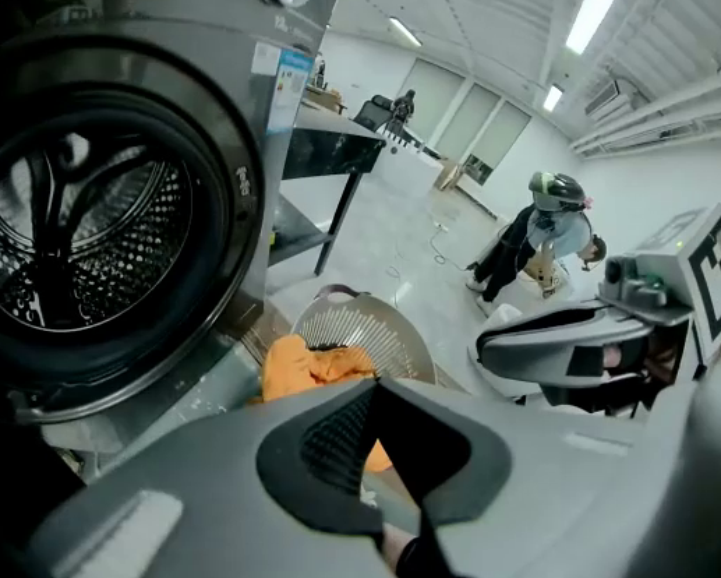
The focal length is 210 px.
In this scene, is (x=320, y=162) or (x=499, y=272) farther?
(x=499, y=272)

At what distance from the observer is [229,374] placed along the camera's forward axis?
0.548 meters

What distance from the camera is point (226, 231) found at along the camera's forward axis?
306 millimetres

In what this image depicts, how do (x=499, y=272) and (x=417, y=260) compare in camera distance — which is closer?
(x=499, y=272)

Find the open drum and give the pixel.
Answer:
[76,232]

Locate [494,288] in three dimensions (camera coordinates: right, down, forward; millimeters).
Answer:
(1133, 4, 1583)

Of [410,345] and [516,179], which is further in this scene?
[516,179]

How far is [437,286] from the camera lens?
5.598ft

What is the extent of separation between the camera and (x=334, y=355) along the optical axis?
60.3 cm

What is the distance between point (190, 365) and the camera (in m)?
0.412

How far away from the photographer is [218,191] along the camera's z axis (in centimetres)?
24.2

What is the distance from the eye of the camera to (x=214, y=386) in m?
0.509

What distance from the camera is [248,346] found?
62.3cm

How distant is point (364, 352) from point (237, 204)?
517mm

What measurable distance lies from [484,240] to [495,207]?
1.862m

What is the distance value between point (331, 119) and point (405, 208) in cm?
201.0

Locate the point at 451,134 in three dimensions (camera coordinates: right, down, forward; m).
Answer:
(2.000, -3.469, 3.774)

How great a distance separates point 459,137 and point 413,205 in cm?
291.9
